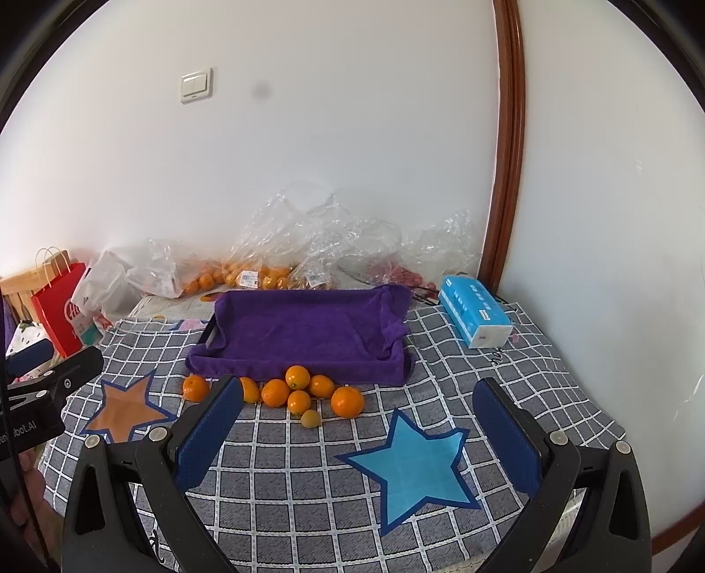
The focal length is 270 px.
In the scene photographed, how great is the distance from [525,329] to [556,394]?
0.646 feet

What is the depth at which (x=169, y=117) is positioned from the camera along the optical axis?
0.443 meters

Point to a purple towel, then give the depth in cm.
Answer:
(309,329), 48.3 cm

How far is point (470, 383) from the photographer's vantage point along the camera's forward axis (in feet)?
1.222

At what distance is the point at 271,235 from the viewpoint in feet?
1.939

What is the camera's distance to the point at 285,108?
49.4 cm

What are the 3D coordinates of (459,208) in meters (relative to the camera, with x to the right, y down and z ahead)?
(0.273, -0.248, 0.664)

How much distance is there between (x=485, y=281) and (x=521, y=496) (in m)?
0.632

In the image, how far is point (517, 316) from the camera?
0.555 m

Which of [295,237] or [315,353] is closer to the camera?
[315,353]

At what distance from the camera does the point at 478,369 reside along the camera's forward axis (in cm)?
39.5

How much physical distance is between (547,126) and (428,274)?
1.603ft

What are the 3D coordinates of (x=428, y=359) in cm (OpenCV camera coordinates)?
(11.7, 9.7, 43.1)

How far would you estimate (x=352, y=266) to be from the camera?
57.1 centimetres

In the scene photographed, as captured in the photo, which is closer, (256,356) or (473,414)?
(473,414)

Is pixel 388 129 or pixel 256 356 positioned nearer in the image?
pixel 256 356

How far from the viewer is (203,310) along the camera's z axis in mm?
522

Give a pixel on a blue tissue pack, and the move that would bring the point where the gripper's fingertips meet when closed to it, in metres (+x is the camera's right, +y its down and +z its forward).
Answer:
(476,318), offset (0.199, -0.007, 0.299)

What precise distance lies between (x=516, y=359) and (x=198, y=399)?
1.701 feet
